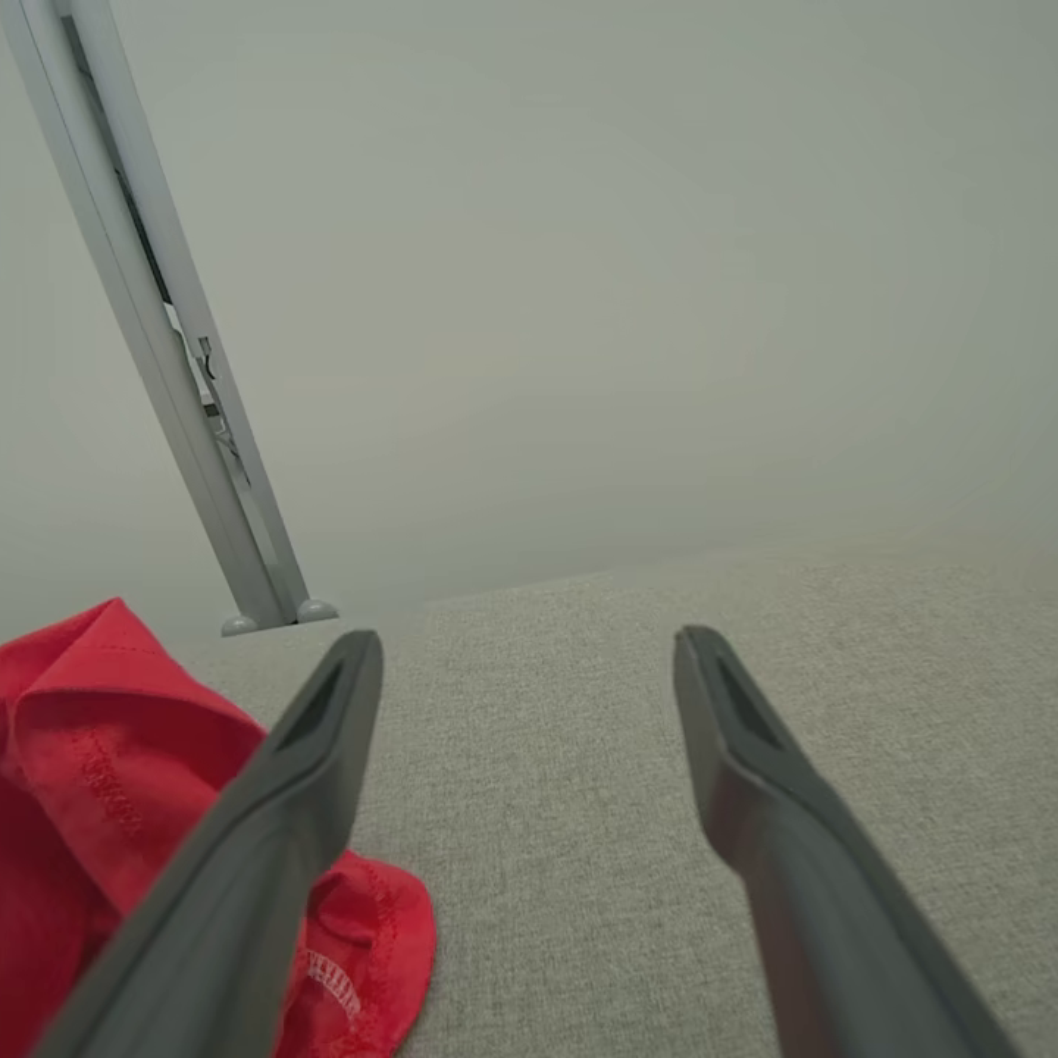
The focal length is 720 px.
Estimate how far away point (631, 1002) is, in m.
0.187
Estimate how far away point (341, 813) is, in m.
0.084
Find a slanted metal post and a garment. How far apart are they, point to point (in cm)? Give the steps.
Slanted metal post: pixel (165, 366), depth ≈ 62.2 cm
Garment: pixel (65, 764), depth ≈ 16.3 cm
Gap across the image ≈ 30.4 cm
Depth gap = 62.2 - 16.3 = 45.9 cm
Total distance = sqrt(gap across the image^2 + depth gap^2) = sqrt(30.4^2 + 45.9^2) = 55.1 cm
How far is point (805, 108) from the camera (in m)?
0.545
